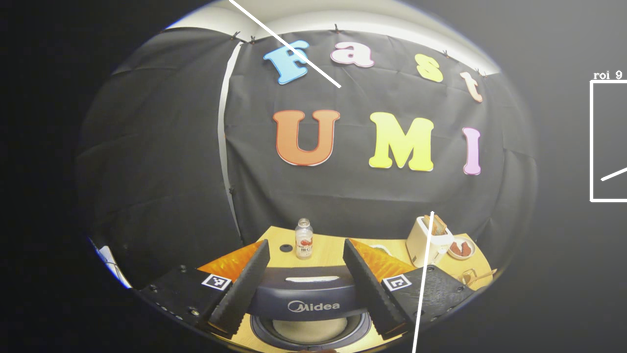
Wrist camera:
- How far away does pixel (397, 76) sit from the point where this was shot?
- Estimated at 50.6 cm.
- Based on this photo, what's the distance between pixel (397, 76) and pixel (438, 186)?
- It's about 63.6 cm.
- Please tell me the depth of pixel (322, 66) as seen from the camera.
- It's about 56.4 cm away.
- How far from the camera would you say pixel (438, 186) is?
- About 58.5 cm from the camera.
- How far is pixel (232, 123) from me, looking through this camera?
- I'd say 68.2 cm.
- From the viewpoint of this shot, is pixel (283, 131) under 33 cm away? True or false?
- false
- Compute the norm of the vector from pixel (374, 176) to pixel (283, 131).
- Approximately 46.8 cm.
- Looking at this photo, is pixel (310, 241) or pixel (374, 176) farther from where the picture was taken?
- Pixel (374, 176) is the more distant one.
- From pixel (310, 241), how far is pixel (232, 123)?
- My estimate is 71.8 cm.
